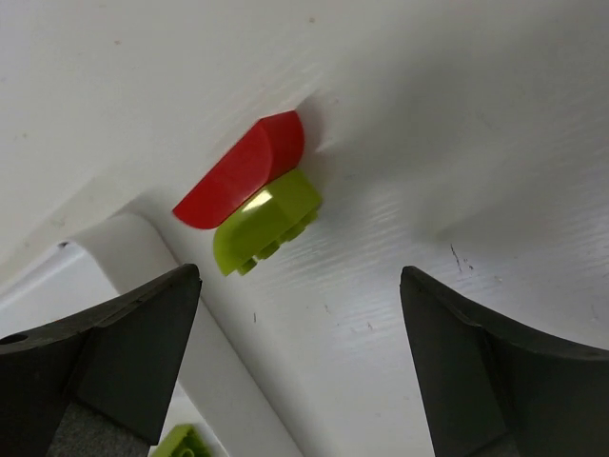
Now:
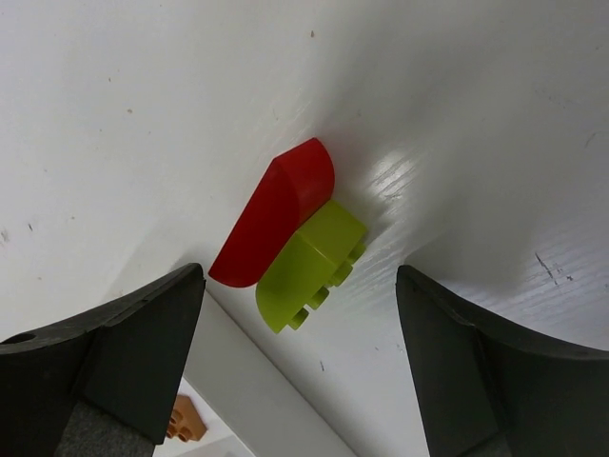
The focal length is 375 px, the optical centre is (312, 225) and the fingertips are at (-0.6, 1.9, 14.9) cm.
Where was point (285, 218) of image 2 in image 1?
[255, 176]
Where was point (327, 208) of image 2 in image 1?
[292, 174]
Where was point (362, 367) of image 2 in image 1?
[291, 322]
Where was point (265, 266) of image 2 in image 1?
[227, 214]
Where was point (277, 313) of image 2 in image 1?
[229, 258]
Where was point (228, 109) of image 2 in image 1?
[219, 66]
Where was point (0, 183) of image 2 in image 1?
out of view
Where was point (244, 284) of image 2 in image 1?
[204, 226]
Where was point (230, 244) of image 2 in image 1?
[199, 189]
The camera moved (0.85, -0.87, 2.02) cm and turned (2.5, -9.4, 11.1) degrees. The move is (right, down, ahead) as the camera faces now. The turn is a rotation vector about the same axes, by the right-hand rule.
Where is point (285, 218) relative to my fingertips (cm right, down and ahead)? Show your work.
In image 1: (255, 176)
Lens distortion: small
Corrected for the turn = (255, 176) rotated by (-2.5, 9.4, -11.1) degrees = (310, 199)
Parallax in x = 310 - 285 = 25 px
Pixels from centre = 310 - 312 = -2 px
Depth = (focal length * move right - pixels from centre * move ahead) / parallax = (375 * 0.85 - (-2) * 2.02) / 25 = (318.75 - (-4.04)) / 25 = 322.79 / 25 = 12.9 cm
Right of the camera = (x - centre x) * depth / focal length = (285 - 312) * 12.9 / 375 = -0.9 cm
Down from the camera = (y - centre y) * depth / focal length = (218 - 225) * 12.9 / 375 = -0.2 cm
Offset = (right, down, depth) - fingertips = (-0.9, -0.2, 12.9) - (-0.6, 1.9, 14.9) = (-0.3, -2.1, -2.0) cm
Between the fingers? no
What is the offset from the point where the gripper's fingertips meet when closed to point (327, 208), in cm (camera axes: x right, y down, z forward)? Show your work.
In image 1: (292, 174)
Lens distortion: small
Corrected for the turn = (292, 174) rotated by (-2.5, 9.4, -11.1) degrees = (345, 189)
Parallax in y = 189 - 208 = -19 px
Pixels from centre = 189 - 225 = -36 px
Depth = (focal length * move down - pixels from centre * move ahead) / parallax = (375 * (-0.87) - (-36) * 2.02) / (-19) = (-326.25 - (-72.72)) / (-19) = -253.53 / (-19) = 13.3 cm
Right of the camera = (x - centre x) * depth / focal length = (327 - 312) * 13.3 / 375 = 0.5 cm
Down from the camera = (y - centre y) * depth / focal length = (208 - 225) * 13.3 / 375 = -0.6 cm
Offset = (right, down, depth) - fingertips = (0.5, -0.6, 13.3) - (-0.6, 1.9, 14.9) = (1.1, -2.5, -1.6) cm
Between the fingers? no
